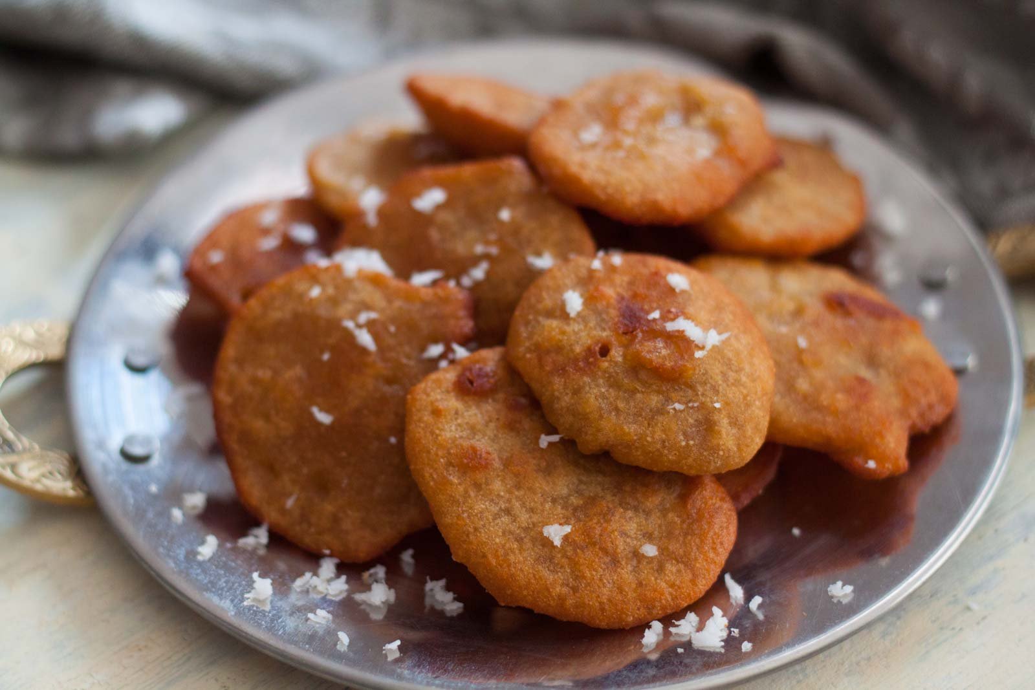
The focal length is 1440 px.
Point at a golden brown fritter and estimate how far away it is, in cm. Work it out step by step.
Pixel: (558, 491)
Opposite edges: (409, 416), (701, 593)
Apparent size = sqrt((701 - 409)^2 + (593 - 416)^2) = 341 px
Physical size: about 6.2 cm
Depth = focal length * physical size / apparent size = 1440 * 6.2 / 341 = 26.2 cm
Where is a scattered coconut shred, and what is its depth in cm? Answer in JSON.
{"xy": [697, 334], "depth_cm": 26.8}
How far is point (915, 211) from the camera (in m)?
0.349
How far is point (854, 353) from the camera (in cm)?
29.4
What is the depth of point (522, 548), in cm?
26.0
